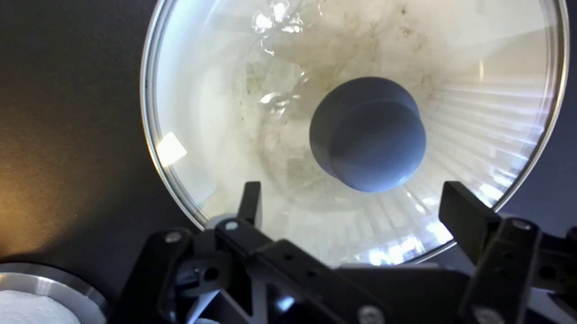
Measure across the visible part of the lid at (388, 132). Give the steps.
Physical size ≈ 26.7 cm
Edge pixels: (146, 132), (550, 132)
Apparent size = 550 − 146 = 404 px
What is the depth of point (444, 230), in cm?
27.4
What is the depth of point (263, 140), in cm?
29.4
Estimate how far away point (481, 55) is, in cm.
25.3
